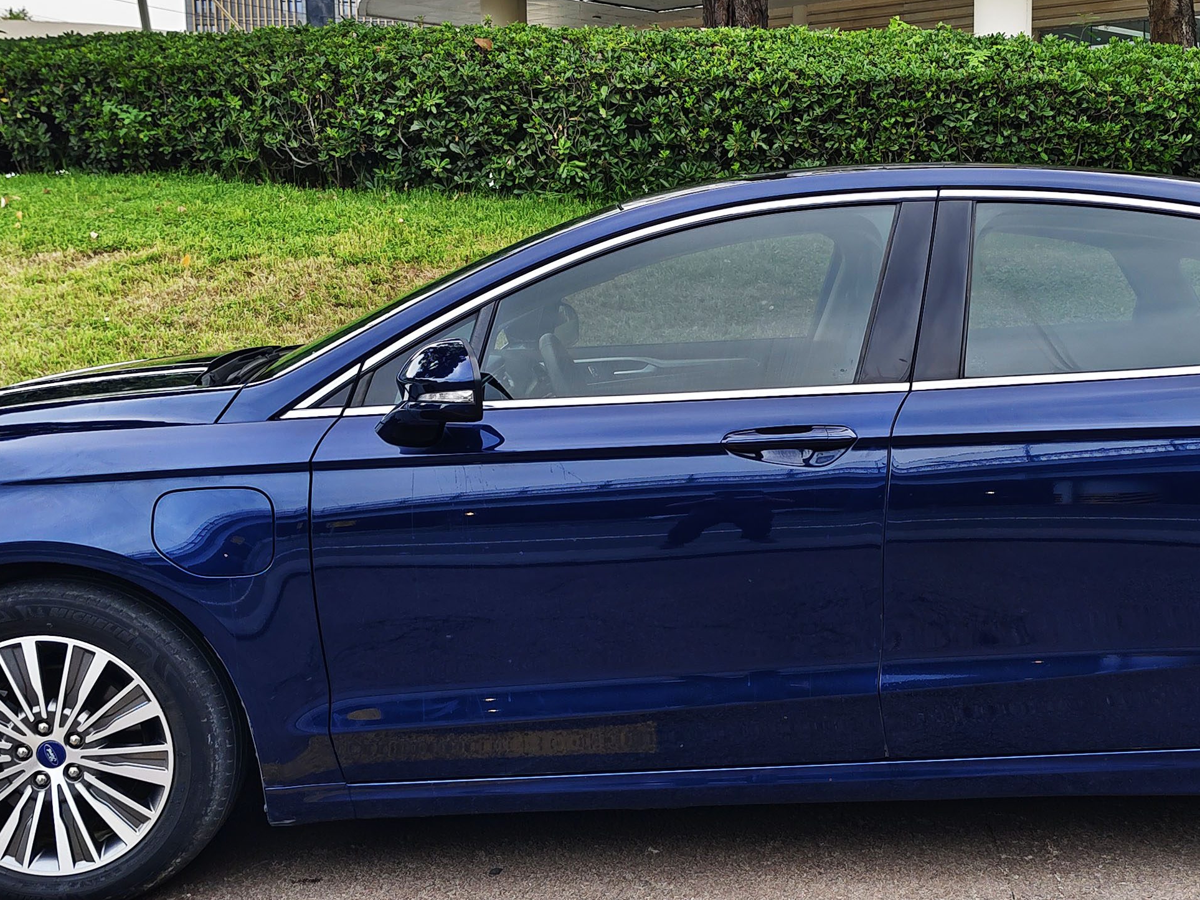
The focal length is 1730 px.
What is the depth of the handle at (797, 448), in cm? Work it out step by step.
Opposite edges: (723, 446), (852, 446)
Real size: about 24.6 cm
Size in pixels = 852 - 723 = 129 px
Distance = focal length * real size / size in pixels = 1730 * 24.6 / 129 = 329.9 cm
